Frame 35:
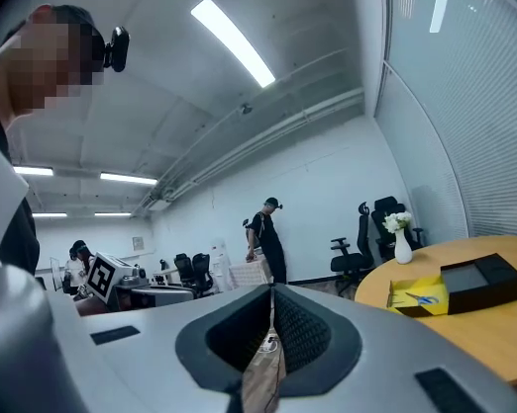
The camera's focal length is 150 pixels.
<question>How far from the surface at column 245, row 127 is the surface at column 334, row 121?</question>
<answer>about 1.81 m</answer>
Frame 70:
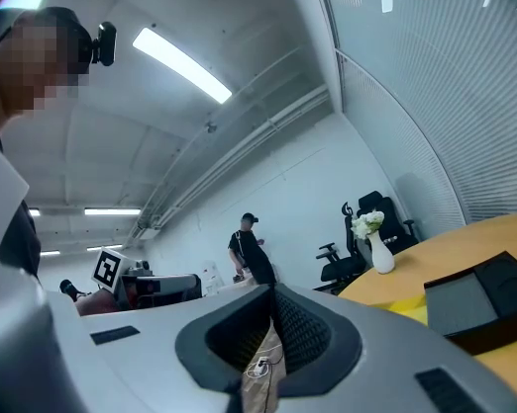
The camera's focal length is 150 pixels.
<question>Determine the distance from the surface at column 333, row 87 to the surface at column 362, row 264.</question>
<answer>about 2.33 m</answer>
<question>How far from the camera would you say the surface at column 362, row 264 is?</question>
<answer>about 1.46 m</answer>
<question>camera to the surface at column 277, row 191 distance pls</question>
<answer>about 2.65 m</answer>
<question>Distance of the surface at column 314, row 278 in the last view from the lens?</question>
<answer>about 2.22 m</answer>
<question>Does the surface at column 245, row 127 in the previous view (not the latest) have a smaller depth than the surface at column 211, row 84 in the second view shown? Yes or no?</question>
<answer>no</answer>
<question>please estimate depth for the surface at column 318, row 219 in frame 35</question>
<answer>about 2.45 m</answer>
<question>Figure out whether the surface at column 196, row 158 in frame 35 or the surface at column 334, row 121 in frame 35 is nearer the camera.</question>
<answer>the surface at column 334, row 121 in frame 35</answer>
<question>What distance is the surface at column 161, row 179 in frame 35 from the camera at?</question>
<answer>about 3.28 m</answer>
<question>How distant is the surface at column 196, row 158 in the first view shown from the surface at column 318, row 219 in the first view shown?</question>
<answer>about 3.30 m</answer>
